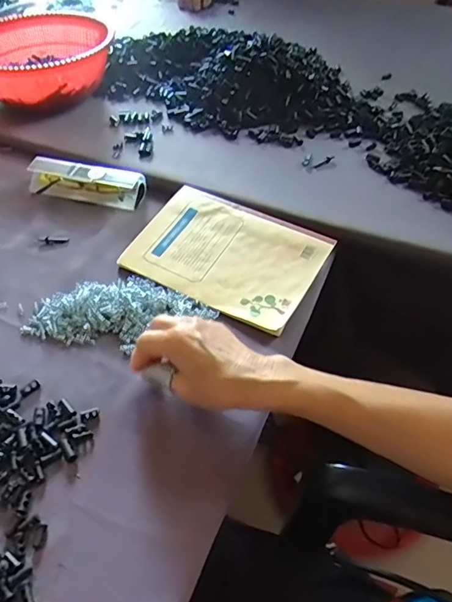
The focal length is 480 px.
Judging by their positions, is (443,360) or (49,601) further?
(443,360)

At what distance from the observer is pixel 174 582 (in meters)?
0.336

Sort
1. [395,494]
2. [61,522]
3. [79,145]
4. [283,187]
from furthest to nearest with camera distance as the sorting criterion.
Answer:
[79,145] > [283,187] > [395,494] > [61,522]

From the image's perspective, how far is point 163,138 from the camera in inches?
28.10

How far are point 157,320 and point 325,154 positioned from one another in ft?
1.304

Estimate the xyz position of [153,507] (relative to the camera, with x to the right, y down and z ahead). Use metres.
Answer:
(-0.056, 0.158, 0.367)

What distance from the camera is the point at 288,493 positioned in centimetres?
71.3

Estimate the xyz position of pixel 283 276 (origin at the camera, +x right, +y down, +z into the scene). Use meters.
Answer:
(0.062, -0.027, 0.519)

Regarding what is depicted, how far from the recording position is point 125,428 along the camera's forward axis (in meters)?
0.412

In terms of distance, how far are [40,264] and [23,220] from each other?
0.299ft

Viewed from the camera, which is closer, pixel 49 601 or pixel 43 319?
pixel 49 601

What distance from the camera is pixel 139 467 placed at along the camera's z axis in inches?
15.21

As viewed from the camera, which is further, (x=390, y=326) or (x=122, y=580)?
(x=390, y=326)

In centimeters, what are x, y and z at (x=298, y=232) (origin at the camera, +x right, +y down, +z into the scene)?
(8.5, -8.0, 55.6)

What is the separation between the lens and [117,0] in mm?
1207

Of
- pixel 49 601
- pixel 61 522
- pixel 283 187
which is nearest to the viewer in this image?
pixel 49 601

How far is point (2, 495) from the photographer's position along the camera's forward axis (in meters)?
0.374

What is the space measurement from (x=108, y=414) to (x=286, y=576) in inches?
9.38

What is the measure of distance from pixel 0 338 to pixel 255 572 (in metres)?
0.345

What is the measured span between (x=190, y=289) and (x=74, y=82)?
446 millimetres

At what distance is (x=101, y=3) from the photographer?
1.190 metres

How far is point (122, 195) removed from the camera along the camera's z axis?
0.613 meters

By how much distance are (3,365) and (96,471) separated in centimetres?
15.1
